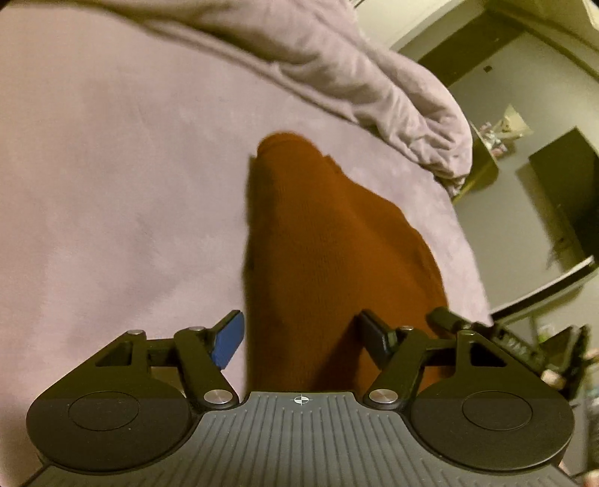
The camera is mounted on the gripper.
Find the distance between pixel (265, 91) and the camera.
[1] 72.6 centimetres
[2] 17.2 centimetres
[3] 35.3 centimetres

3

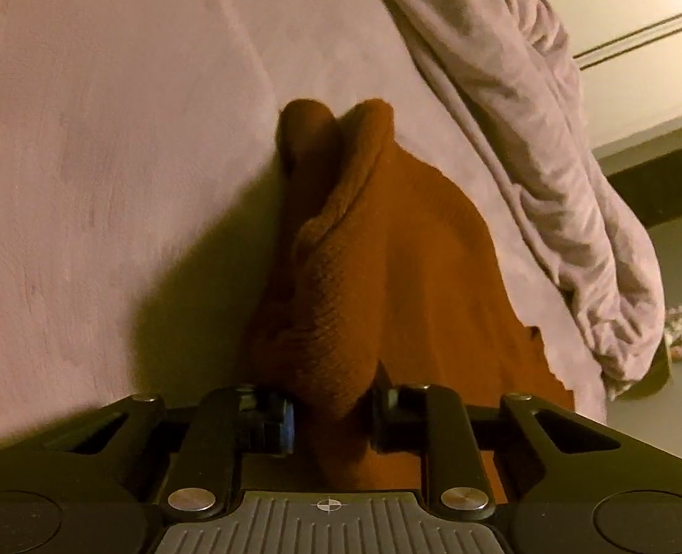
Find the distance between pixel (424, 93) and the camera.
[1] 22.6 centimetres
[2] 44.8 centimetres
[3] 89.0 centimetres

2

